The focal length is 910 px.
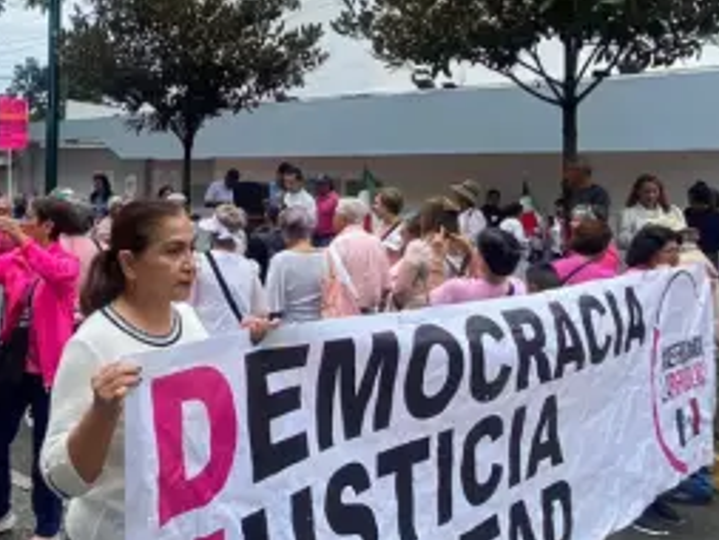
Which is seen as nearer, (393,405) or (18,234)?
(393,405)

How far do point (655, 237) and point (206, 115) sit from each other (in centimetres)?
1115

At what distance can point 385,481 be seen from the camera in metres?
2.64

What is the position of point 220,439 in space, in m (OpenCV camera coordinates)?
(-0.33, 0.39, 2.12)

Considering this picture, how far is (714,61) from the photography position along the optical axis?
1608 centimetres

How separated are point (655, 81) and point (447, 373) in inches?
509

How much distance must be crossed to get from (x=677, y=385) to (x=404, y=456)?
8.17ft

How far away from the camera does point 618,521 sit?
406 centimetres

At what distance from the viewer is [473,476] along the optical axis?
3.02m

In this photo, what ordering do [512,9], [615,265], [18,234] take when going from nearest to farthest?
1. [18,234]
2. [615,265]
3. [512,9]

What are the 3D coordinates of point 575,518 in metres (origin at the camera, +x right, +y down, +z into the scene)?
(0.77, 0.92, 3.67)

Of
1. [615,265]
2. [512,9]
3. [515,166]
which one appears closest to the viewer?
[615,265]

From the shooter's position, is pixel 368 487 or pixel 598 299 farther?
pixel 598 299

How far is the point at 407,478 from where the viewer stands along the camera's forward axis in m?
2.73

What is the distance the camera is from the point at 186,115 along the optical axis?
14962 millimetres

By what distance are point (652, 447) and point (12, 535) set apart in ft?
9.95

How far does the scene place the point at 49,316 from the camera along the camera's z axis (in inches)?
159

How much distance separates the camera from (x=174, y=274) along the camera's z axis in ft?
7.11

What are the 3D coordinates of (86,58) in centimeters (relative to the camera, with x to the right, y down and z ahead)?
(-452, -354, 1459)

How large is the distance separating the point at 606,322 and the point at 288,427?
2138mm

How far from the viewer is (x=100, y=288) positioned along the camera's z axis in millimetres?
2236

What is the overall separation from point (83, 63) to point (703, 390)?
12145 mm

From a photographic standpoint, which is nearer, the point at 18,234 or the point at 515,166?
the point at 18,234
